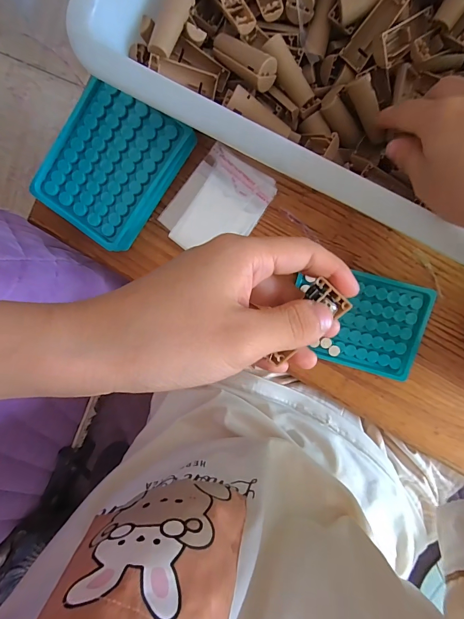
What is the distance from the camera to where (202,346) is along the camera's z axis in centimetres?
12.3

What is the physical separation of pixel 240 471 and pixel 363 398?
0.537 ft

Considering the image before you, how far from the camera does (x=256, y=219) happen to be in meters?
0.337

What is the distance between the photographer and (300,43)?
25.9cm

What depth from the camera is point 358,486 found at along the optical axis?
0.330 meters

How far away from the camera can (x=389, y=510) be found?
341 mm

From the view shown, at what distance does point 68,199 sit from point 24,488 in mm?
343

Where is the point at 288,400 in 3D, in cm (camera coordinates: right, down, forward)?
(6.1, 9.9, 36.9)

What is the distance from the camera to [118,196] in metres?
0.307

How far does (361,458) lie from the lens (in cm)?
34.4

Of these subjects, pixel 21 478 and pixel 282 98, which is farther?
pixel 21 478

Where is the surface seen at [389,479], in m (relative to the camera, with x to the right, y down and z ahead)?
(0.162, 0.174, 0.348)

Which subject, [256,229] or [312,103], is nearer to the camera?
[312,103]

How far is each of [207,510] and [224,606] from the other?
0.152ft

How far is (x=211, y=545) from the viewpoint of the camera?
0.601ft

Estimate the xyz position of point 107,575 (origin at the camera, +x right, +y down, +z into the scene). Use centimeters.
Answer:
(-5.6, 12.0, 15.3)

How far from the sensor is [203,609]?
6.08 inches

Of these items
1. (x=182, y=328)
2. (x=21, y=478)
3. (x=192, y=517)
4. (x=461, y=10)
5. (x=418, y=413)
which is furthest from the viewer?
(x=21, y=478)

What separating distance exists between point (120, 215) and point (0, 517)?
1.174ft

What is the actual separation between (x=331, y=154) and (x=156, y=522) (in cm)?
27.0

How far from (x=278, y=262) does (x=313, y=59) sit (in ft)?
0.683

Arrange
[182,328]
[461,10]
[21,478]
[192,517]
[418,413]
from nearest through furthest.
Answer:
[182,328] → [192,517] → [461,10] → [418,413] → [21,478]
